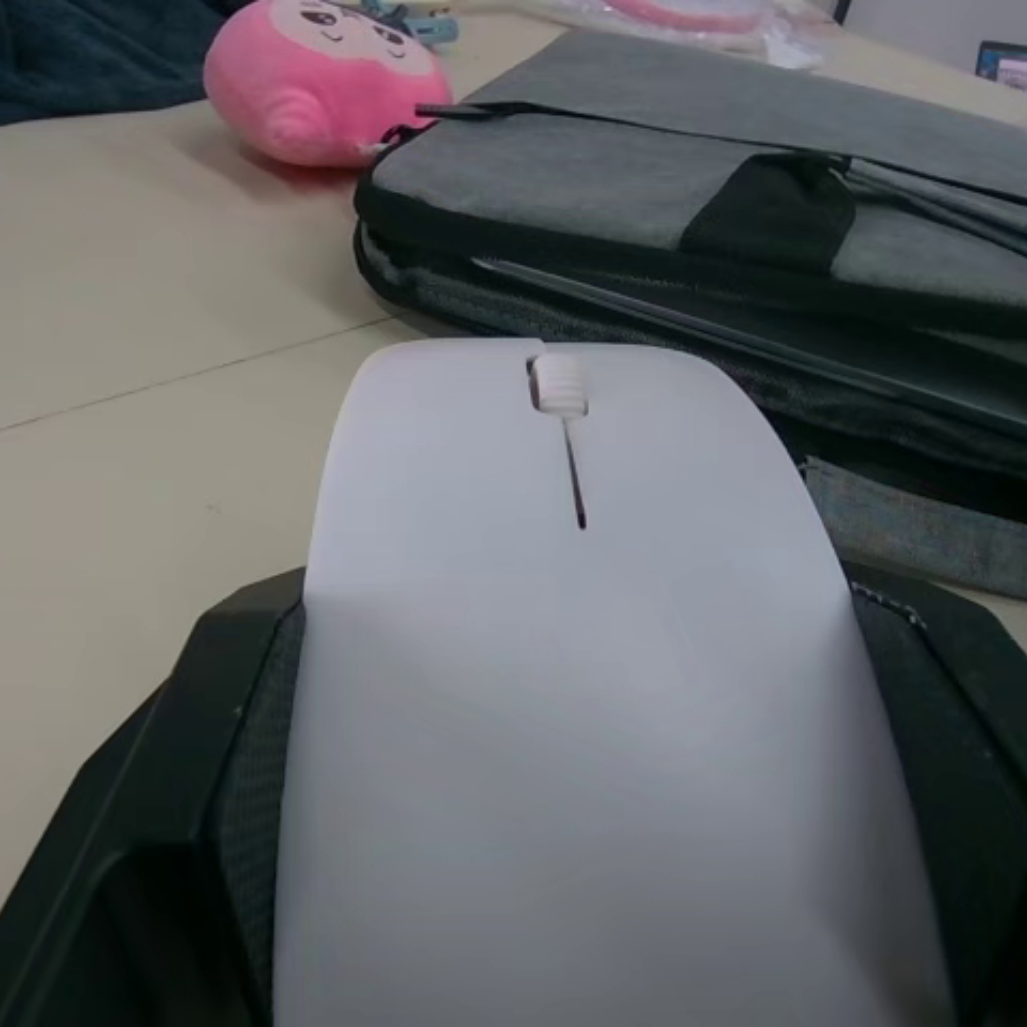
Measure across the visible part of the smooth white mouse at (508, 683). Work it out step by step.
Actual size ~ 5.4 cm
Edges: (300, 683), (874, 683)
Size in the image = 874 - 300 = 574 px
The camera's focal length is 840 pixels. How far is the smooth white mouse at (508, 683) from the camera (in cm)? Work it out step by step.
Distance = focal length * actual size / size in the image = 840 * 5.4 / 574 = 7.9 cm
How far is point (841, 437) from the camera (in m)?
0.214
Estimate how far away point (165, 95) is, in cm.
37.4
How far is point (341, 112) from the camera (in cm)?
30.8
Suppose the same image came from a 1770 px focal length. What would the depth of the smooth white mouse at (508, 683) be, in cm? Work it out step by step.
Distance = focal length * actual size / size in the image = 1770 * 5.4 / 574 = 16.7 cm
